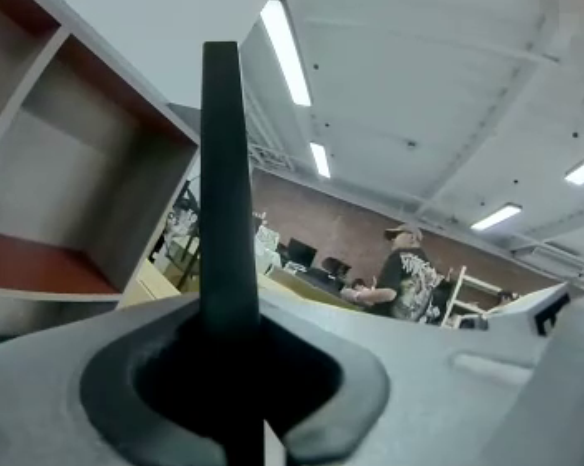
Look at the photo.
**Question:** I'd like to know which is nearer the camera: pixel (47, 40) or pixel (394, 111).
**Answer:** pixel (47, 40)

**Question:** Does pixel (330, 63) appear closer to the camera than pixel (65, 130) in this picture?
**Answer:** no

**Question:** Which has the lower depth value, pixel (65, 55) or pixel (455, 236)?
**Answer:** pixel (65, 55)

**Question:** In this picture, how far from the camera is pixel (17, 7)? (in millimeters)
**Answer:** 77

